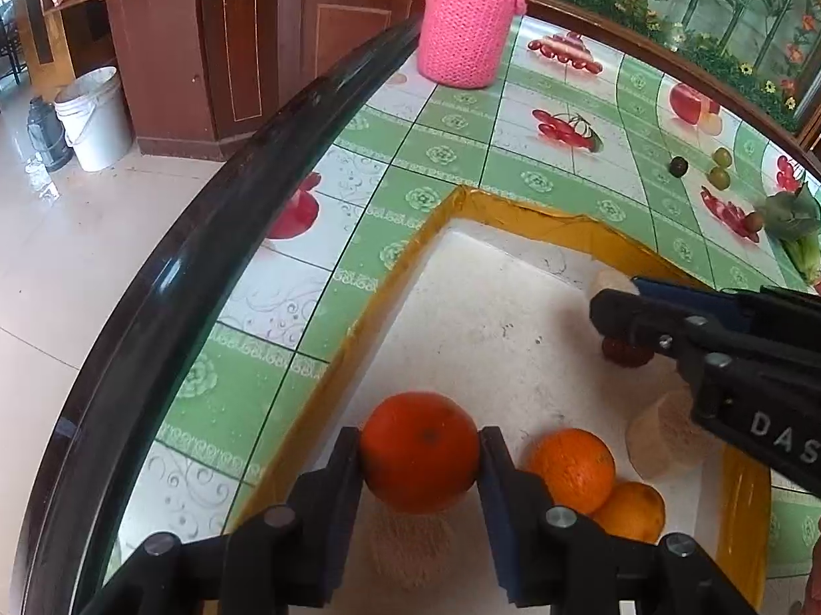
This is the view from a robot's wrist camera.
- Give me the width of the orange at <418, 440>, please. In m, please. Answer in a sentence.
- The true width of the orange at <418, 440> is 0.031 meters.
